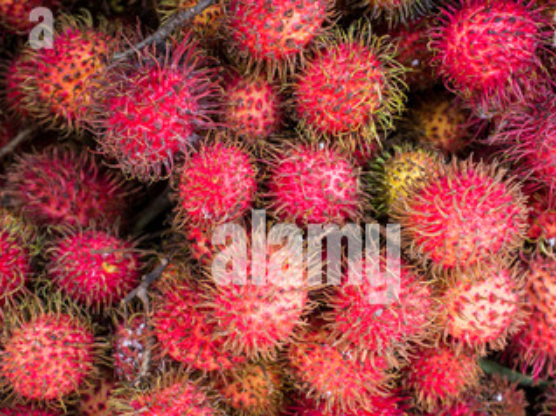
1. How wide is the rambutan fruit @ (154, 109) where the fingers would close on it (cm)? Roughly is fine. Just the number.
6
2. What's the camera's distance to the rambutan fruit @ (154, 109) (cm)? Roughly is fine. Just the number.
42
